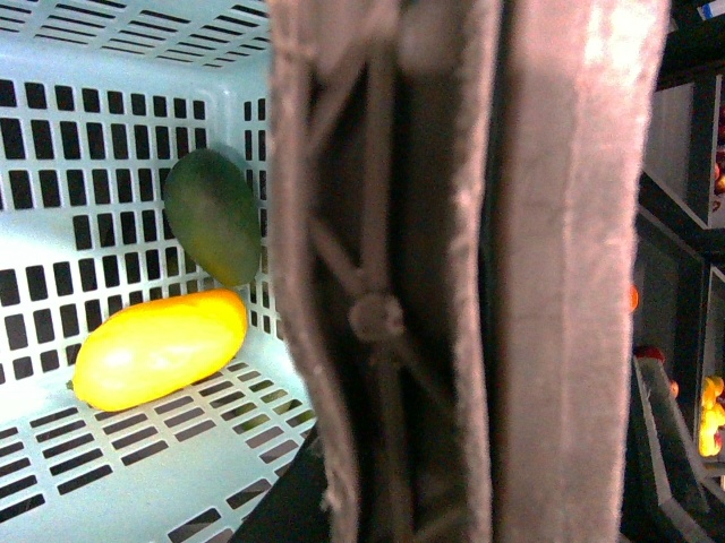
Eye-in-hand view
Question: So how much further back is pixel (266,299) than pixel (125,361), then? Roughly is fine.
Answer: 0.06 meters

Question: So how much further back is pixel (247,393) than pixel (83,372), then? Roughly is fine.
Answer: 0.05 meters

Question: So how much further back is pixel (247,397) than pixel (30,247), then? Roughly is fine.
Answer: 0.05 meters

Question: depth from camera for pixel (121,69)
Roughly is fine.
Answer: 0.26 meters

